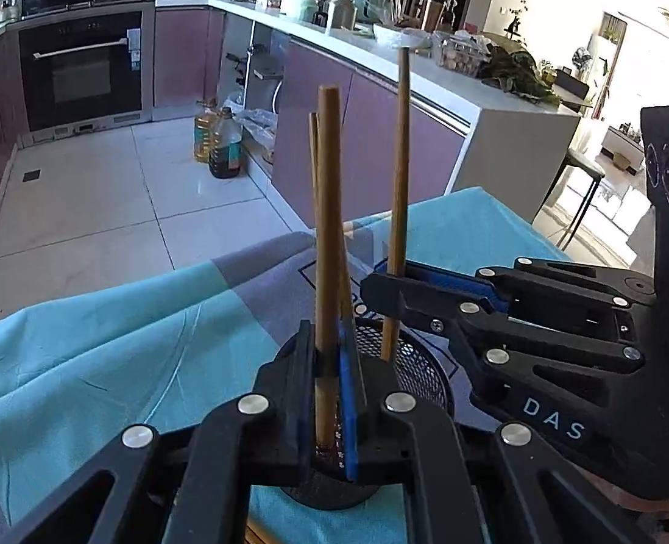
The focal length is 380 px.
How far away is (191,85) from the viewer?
1995 millimetres

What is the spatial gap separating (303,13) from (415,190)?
34.94 inches

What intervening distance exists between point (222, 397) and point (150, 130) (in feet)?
7.161

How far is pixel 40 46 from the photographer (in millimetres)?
1268

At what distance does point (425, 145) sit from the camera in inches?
30.76

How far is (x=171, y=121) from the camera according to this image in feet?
6.794

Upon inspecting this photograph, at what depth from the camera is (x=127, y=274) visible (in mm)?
1195

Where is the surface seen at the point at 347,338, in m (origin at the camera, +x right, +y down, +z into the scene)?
(0.004, 0.020, 0.112)

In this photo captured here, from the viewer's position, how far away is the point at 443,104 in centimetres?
70.0

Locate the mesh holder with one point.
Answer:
(417, 360)

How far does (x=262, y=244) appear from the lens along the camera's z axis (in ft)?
1.159

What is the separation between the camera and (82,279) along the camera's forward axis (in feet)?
3.693

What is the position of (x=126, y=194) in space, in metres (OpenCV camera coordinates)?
(-0.943, -0.332, 1.490)

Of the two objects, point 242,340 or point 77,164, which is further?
point 77,164

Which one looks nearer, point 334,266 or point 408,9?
point 334,266

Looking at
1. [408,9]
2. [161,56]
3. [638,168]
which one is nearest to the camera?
[161,56]

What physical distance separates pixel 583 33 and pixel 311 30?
474.0 cm

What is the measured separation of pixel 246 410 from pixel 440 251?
1.207 ft
